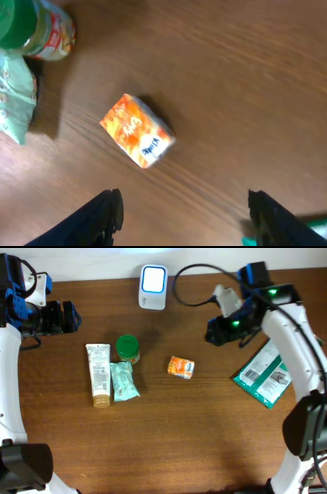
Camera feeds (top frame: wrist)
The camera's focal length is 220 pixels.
Q: Determine the distance from the small orange box at (138, 131) to point (46, 156). Measure in metres.
A: Roughly 0.162 m.
Q: Determine the distance from point (131, 169) to point (251, 54). Measure in metres.
A: Roughly 0.196 m.
Q: Determine the distance from point (68, 147) to point (286, 142). Measure in metres.
A: Roughly 0.271 m.
